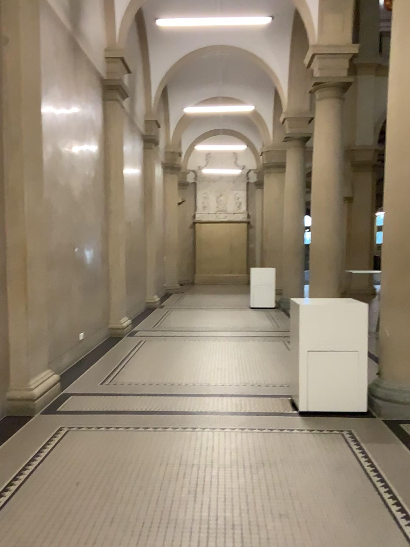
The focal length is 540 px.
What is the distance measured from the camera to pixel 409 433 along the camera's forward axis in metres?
4.25

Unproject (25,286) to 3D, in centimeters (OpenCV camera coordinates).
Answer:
(-164, 12, 490)

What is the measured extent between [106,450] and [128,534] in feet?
3.86

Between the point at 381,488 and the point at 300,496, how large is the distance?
1.73ft

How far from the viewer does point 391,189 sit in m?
4.80

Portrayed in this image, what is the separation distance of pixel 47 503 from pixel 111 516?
0.42 meters

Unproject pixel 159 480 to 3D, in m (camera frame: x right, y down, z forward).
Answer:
(-0.29, 1.33, 3.40)

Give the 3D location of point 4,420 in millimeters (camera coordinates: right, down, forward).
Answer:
(-1736, 1273, 4623)

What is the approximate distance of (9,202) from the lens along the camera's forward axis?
193 inches

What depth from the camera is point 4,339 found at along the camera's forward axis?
4709mm

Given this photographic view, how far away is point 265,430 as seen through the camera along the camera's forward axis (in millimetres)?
4345

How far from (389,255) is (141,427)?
2650 millimetres

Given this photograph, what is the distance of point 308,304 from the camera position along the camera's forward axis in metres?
4.83

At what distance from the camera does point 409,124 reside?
469 centimetres

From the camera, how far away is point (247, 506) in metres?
3.07

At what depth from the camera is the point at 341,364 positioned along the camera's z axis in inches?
189
